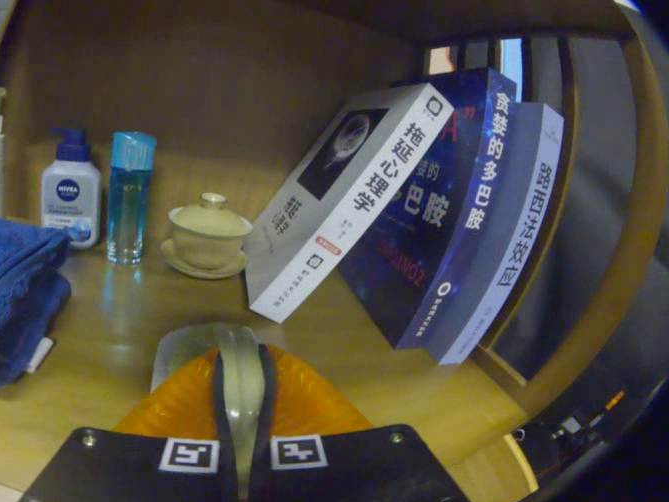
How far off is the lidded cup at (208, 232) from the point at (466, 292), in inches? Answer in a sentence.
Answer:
The lidded cup at (208, 232) lies at a distance from the point at (466, 292) of about 8.8 in.
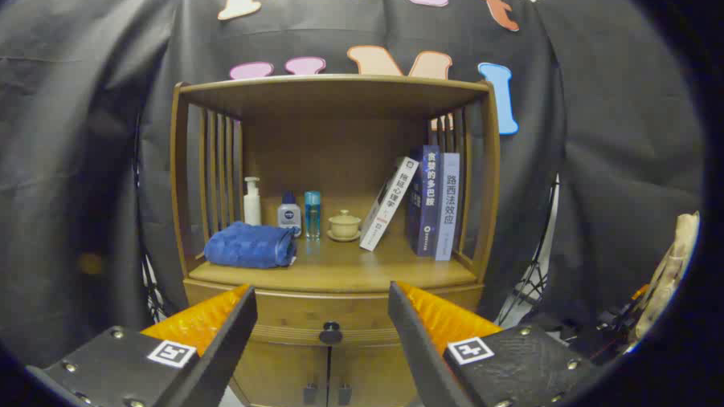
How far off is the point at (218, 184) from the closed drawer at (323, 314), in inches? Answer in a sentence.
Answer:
The point at (218, 184) lies at a distance from the closed drawer at (323, 314) of about 16.0 in.
